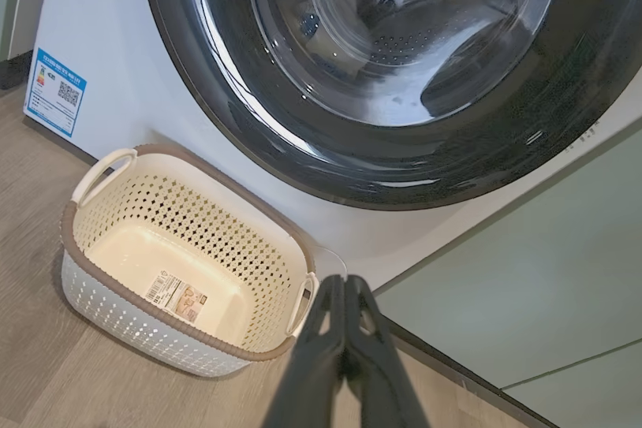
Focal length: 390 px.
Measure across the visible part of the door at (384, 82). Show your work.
Real size ≈ 46.6 cm
Opposite edges: (183, 82), (629, 82)
Size in pixels = 629 - 183 = 446 px
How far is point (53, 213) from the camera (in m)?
0.534
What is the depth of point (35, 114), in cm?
55.2
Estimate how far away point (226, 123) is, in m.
0.461
